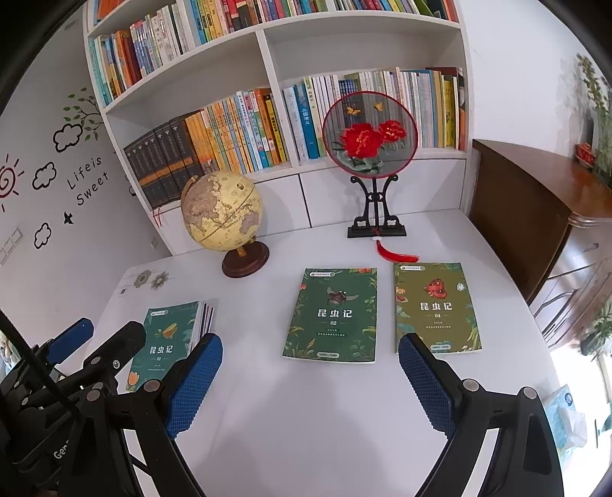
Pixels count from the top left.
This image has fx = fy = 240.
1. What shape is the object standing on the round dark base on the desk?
It is a sphere, since it's a globe.
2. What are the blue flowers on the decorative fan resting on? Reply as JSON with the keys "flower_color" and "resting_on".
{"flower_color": "red, not blue", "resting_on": "a black stand"}
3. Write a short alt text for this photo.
A two-armed gripper reaches over a white desk holding books, a globe and a decorative fan, with full bookshelves behind.
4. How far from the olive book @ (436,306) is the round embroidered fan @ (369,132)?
386mm
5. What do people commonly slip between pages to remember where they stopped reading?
A bookmark
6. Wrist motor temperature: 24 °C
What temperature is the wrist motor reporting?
The wrist motor is reporting 24 °C.
